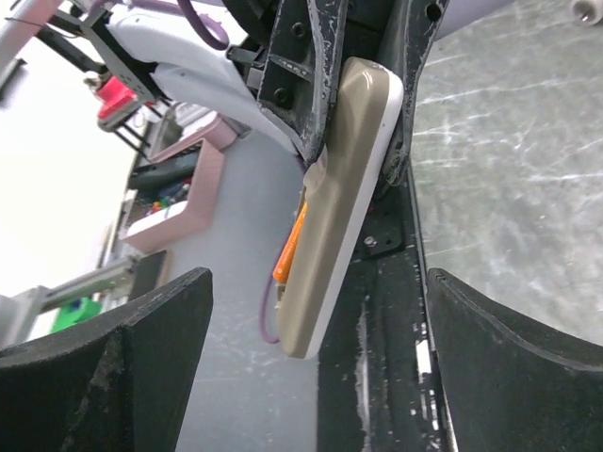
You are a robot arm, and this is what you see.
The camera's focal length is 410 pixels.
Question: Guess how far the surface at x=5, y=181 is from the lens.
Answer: Estimated at 233.7 centimeters.

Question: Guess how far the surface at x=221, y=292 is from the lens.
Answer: Estimated at 57.7 centimeters.

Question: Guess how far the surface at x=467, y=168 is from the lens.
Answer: Estimated at 44.5 centimeters.

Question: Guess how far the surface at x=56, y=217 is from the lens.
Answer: Estimated at 243.1 centimeters.

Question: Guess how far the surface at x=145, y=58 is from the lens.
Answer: Estimated at 44.6 centimeters.

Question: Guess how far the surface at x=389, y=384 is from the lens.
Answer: Estimated at 37.0 centimeters.

